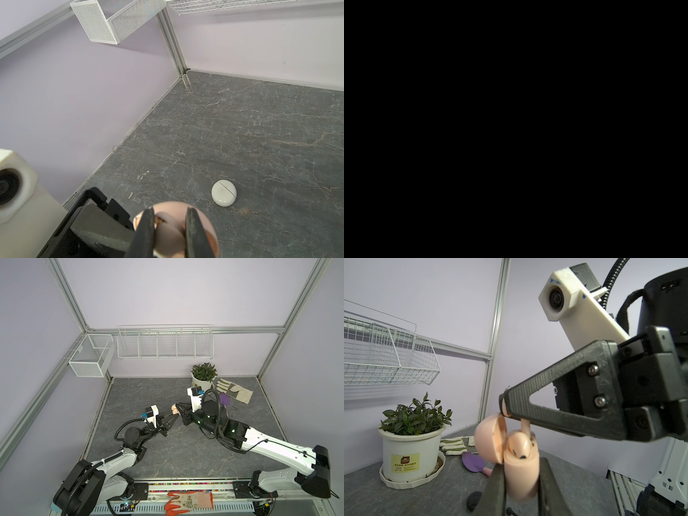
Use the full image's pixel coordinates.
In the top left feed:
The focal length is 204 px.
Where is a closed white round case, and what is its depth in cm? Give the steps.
Location: (224, 193)
Opposite edges: (211, 193), (236, 193)
Size in pixels = 236 - 211 = 25 px
Actual size ≈ 5.0 cm
Depth = focal length · actual size / size in pixels = 204 · 5.0 / 25 = 40.8 cm
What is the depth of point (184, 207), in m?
0.09
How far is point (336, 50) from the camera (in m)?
0.48
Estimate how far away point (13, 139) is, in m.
0.51
